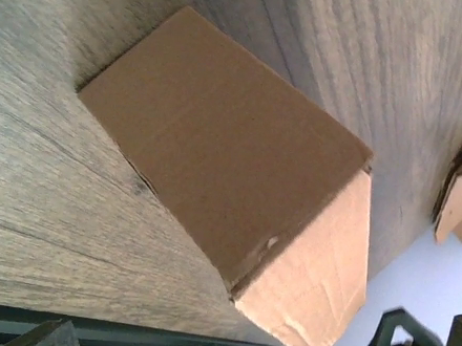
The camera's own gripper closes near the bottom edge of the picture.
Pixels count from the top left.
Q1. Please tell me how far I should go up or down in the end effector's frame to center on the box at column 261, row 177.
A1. up by 2.9 cm

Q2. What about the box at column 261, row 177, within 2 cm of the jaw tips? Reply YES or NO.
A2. NO

